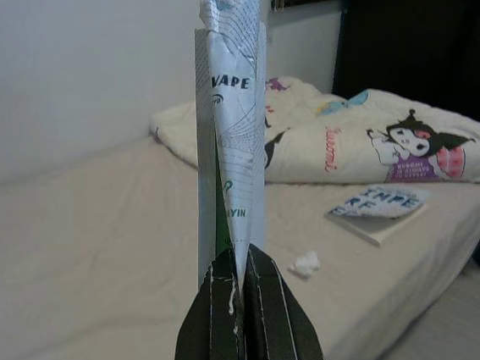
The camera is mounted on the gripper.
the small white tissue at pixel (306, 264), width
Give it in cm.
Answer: 4.1 centimeters
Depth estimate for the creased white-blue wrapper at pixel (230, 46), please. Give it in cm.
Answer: 10.6 centimeters
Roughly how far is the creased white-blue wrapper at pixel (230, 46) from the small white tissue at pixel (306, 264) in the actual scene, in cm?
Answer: 61.5 centimeters
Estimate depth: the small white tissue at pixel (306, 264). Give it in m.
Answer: 0.672 meters
